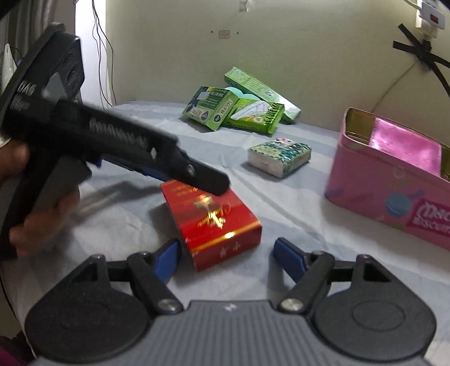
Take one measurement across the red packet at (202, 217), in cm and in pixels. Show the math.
True size ≈ 5.3 cm
Edges: (179, 228), (241, 201)
Size in the image = √((241 - 179)² + (228 - 201)²) = 68 px
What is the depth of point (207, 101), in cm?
39.7
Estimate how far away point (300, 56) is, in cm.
35.8
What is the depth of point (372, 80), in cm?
30.5
